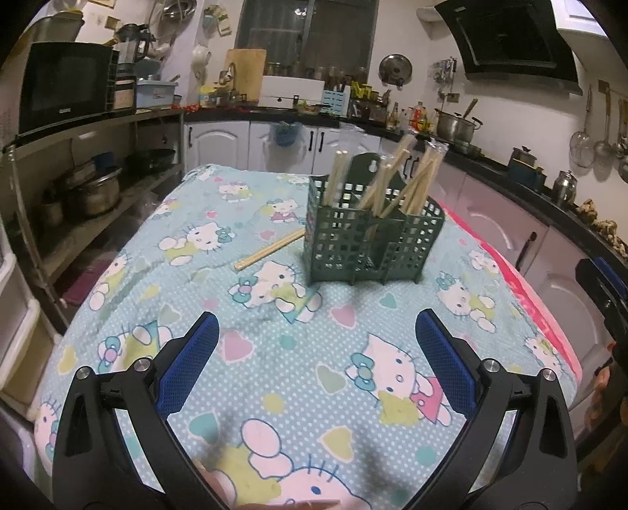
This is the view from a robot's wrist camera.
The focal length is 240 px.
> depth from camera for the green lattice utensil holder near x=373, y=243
12 in from the camera.
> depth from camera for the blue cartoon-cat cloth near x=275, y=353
8 in from the camera.
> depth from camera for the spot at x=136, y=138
44 in from the camera.
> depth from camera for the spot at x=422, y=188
13 in from the camera.
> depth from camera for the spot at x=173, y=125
46 in from the camera.
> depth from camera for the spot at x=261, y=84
62 in from the camera.
